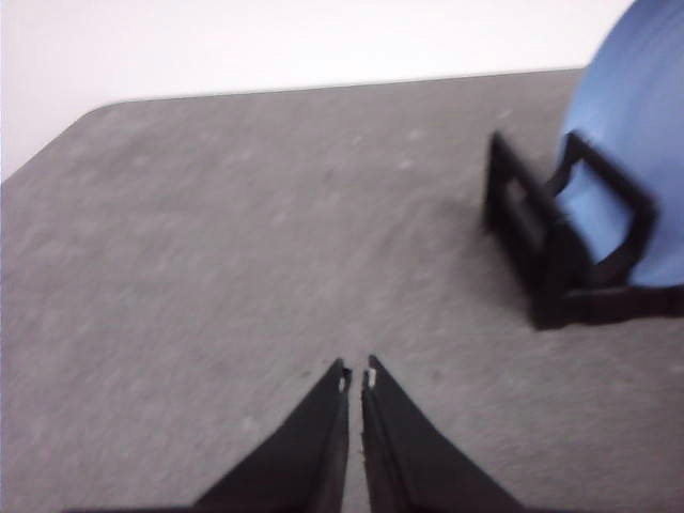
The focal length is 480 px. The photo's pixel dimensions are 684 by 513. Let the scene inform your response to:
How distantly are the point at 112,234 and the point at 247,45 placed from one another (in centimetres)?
37.2

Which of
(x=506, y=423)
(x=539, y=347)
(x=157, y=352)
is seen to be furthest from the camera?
(x=157, y=352)

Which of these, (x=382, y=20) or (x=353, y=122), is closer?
(x=353, y=122)

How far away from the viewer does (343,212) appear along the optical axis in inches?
16.53

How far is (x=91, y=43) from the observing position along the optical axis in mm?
664

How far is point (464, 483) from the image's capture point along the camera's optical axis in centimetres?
7.3

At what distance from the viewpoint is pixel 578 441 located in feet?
0.763

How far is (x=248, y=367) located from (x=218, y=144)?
0.346m

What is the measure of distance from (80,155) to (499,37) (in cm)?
55.3

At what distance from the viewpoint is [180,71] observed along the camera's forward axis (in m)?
0.686

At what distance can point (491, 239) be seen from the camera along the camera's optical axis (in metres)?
0.370

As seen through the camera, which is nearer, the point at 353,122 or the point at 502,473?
the point at 502,473

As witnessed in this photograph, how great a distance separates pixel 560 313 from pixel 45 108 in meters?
0.758

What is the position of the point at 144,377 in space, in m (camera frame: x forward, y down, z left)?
(0.287, 0.072, 0.124)

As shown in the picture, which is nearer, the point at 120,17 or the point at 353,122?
the point at 353,122

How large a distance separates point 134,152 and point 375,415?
1.812 ft

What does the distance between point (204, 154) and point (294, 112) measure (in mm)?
140

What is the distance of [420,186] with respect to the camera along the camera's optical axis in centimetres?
44.4

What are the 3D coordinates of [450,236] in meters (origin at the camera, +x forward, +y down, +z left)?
(0.377, -0.015, -0.074)

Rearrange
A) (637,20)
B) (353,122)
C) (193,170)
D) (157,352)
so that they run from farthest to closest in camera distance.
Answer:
1. (353,122)
2. (193,170)
3. (637,20)
4. (157,352)

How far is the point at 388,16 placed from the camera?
0.648 meters

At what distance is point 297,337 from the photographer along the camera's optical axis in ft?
0.995

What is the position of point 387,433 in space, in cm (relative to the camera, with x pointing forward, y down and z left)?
(8.7, 3.2, -0.6)
